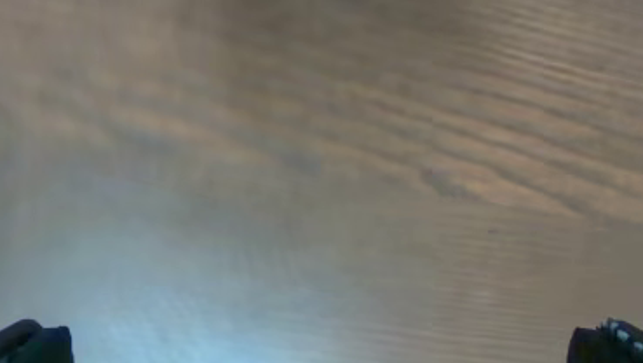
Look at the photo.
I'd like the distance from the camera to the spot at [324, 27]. approximately 314 millimetres
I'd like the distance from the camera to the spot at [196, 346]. approximately 303 millimetres
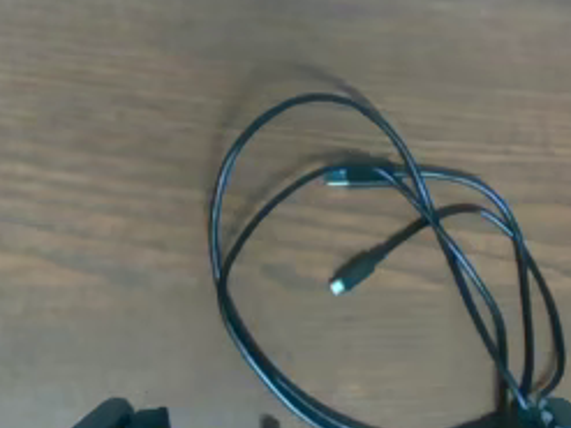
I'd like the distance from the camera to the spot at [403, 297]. approximately 422 millimetres
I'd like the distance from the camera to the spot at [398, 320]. approximately 418 millimetres
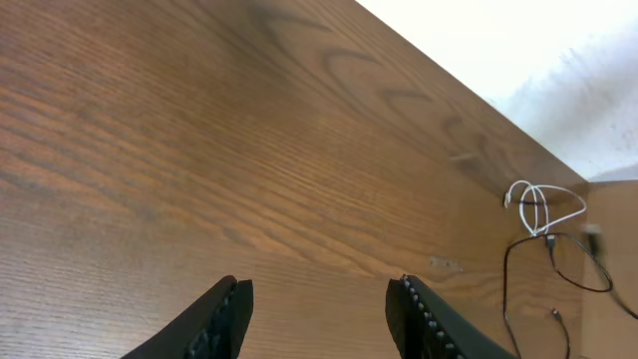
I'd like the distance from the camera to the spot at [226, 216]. approximately 329 millimetres
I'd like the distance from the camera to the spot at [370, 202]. approximately 430 millimetres
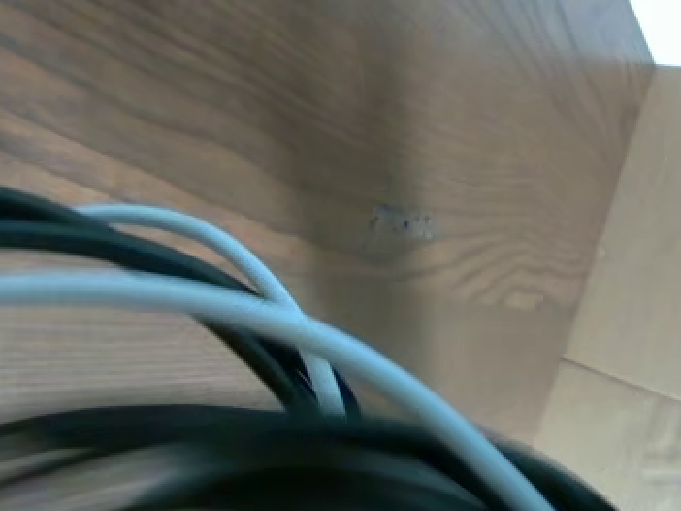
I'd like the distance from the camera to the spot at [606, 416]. approximately 802 millimetres
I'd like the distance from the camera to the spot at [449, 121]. approximately 435 millimetres
